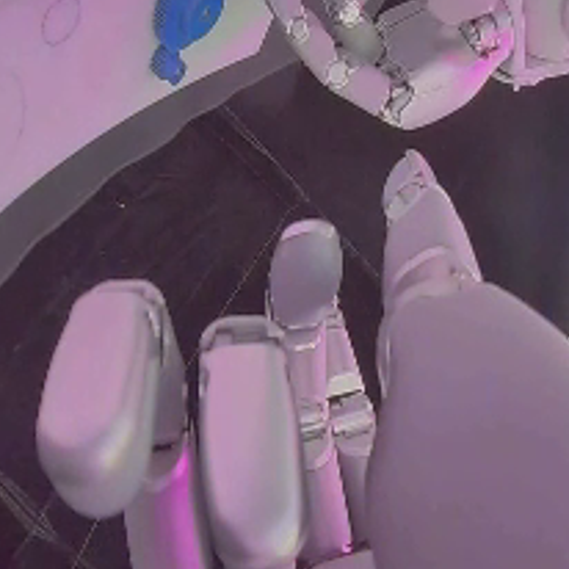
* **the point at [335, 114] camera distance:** 80.0 centimetres
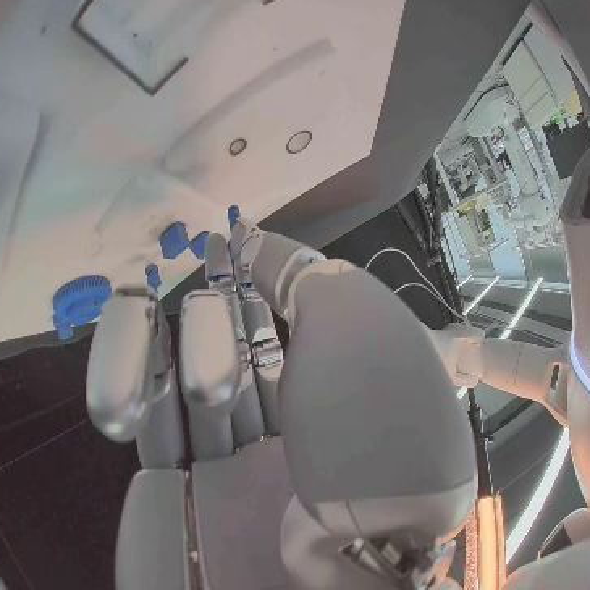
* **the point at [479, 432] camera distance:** 46.0 centimetres
